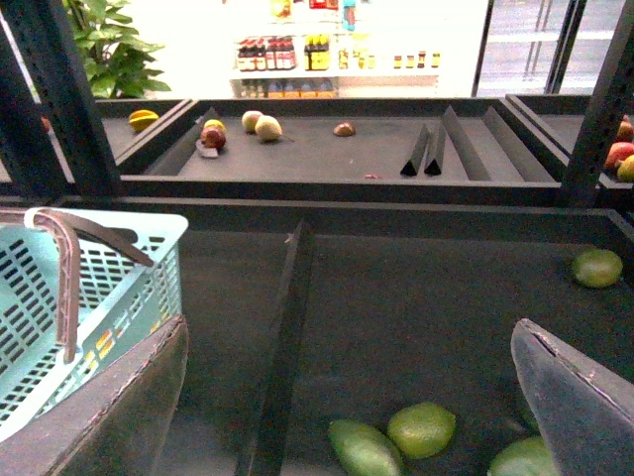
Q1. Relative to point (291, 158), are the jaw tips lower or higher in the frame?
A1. lower

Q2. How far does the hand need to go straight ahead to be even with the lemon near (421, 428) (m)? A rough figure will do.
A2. about 0.21m

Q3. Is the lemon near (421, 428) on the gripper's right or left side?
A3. right

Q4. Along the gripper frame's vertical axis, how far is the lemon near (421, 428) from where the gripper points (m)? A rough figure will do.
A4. down 0.34m

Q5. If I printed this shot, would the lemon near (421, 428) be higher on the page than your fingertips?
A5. no

